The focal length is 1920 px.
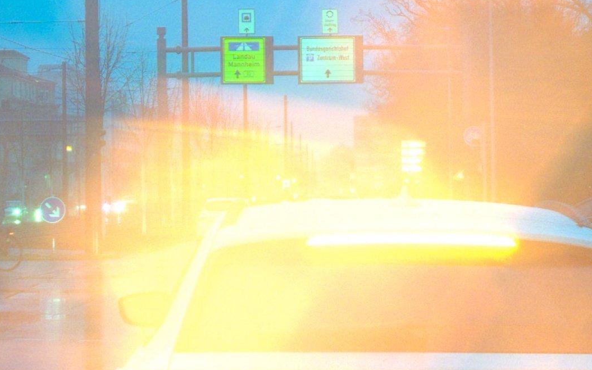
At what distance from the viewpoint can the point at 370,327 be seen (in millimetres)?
4915

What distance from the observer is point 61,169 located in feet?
148

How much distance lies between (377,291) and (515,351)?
381 millimetres

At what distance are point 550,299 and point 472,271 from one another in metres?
0.22

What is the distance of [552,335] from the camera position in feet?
15.9

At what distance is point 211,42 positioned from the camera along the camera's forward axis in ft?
228

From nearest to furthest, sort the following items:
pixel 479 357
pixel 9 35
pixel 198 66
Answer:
pixel 479 357 → pixel 9 35 → pixel 198 66

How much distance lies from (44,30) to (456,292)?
147 ft

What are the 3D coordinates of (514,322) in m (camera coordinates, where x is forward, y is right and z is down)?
(4.88, 0.56, 0.35)

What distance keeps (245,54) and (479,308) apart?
64.7 metres

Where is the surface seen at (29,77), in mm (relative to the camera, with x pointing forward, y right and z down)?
(44811, -6164, -2462)

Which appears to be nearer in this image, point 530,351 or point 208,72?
point 530,351

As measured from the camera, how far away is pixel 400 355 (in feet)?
16.1

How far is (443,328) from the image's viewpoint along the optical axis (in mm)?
4896

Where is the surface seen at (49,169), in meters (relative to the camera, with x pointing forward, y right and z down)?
(44.94, -5.74, -0.35)

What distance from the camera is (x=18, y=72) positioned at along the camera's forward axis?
4918cm

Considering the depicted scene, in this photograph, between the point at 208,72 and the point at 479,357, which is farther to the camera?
the point at 208,72

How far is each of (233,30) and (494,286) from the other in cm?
6480

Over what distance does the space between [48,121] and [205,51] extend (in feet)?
67.6

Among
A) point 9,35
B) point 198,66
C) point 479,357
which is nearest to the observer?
point 479,357

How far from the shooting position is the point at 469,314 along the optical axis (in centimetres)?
489

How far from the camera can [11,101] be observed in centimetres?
4478
